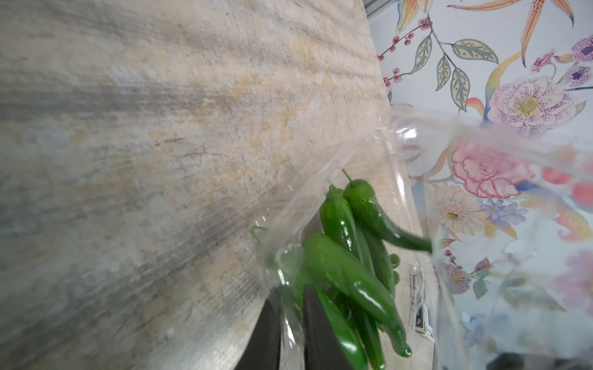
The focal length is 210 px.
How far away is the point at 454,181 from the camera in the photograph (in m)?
0.515

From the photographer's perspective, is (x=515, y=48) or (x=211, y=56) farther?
(x=515, y=48)

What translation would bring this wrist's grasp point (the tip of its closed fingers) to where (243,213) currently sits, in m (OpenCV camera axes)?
(-0.032, -0.031, 0.037)

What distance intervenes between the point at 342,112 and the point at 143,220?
9.72 inches

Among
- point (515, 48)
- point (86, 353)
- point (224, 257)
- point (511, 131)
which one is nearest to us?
point (86, 353)

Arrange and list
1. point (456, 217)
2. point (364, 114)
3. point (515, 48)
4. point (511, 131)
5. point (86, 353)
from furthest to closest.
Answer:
point (456, 217) → point (511, 131) → point (515, 48) → point (364, 114) → point (86, 353)

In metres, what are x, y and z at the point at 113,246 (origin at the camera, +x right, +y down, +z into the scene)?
(-0.073, 0.025, 0.084)

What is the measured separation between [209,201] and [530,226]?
675mm

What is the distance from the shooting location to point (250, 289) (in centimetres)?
12.7

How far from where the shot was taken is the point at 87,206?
0.080 metres

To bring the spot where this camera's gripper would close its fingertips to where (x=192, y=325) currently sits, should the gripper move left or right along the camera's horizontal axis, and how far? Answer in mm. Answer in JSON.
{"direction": "left", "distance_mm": 49}

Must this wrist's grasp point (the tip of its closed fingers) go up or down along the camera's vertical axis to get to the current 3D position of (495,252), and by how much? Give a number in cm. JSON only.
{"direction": "down", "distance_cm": 11.7}

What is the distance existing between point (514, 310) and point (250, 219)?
75.1 centimetres

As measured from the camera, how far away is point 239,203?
0.431ft

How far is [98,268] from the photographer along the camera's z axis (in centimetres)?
7.9

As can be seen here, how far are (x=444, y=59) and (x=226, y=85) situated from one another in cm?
54.4

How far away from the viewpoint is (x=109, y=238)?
83mm

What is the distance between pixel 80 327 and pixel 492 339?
0.866m

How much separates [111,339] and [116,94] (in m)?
0.094

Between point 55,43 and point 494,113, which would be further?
point 494,113

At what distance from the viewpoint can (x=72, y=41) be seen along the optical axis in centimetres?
8.4

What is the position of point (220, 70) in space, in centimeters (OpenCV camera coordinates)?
(-4.8, -6.8, 13.8)

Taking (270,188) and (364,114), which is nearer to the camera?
(270,188)

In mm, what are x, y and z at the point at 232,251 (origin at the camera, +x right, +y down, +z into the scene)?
(-36, 39, 122)

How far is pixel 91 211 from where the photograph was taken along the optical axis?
0.081 metres

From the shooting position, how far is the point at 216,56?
137 millimetres

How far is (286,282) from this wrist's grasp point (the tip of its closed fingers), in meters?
0.019
